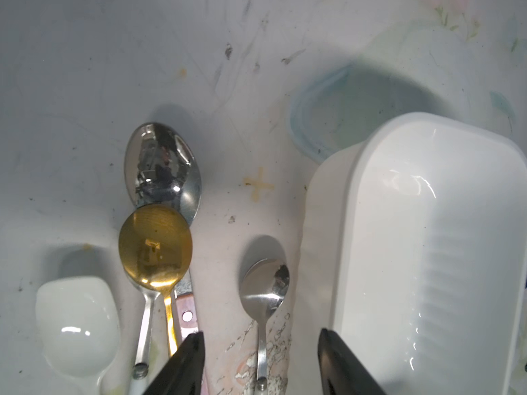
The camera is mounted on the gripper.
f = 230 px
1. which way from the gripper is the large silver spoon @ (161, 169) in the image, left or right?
left
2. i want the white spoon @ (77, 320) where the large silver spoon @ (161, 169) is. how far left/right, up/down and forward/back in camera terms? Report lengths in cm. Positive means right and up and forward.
[4.7, 7.7, -0.3]
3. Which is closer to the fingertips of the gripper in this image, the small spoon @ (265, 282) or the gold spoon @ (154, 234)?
small spoon
